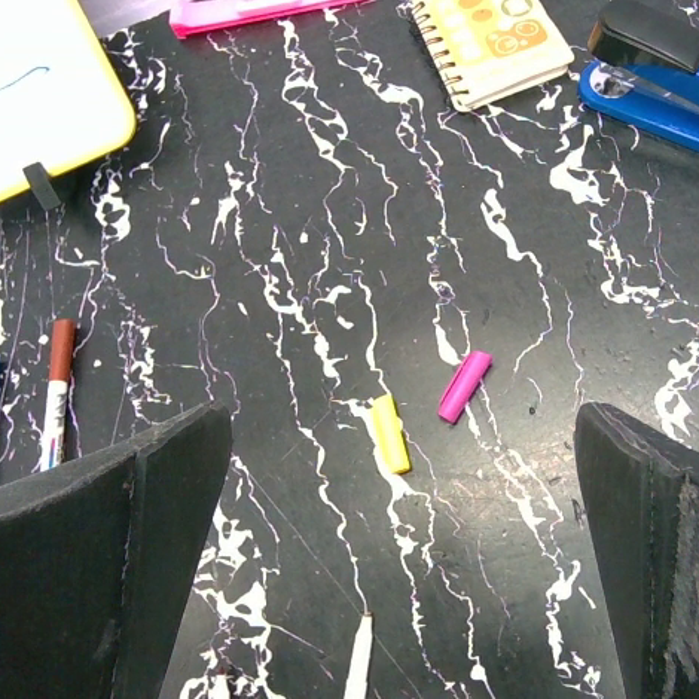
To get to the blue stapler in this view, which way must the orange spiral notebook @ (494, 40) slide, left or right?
right

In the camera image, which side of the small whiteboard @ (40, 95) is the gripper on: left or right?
right

